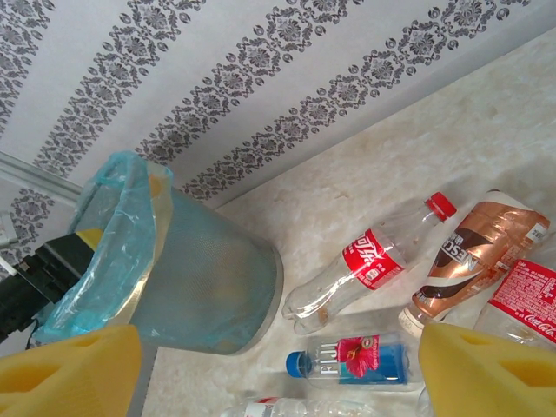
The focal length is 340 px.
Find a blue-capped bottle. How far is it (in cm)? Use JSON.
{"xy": [379, 362], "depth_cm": 32.5}
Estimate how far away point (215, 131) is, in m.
0.622
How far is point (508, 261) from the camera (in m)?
0.300
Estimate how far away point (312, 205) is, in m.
0.586
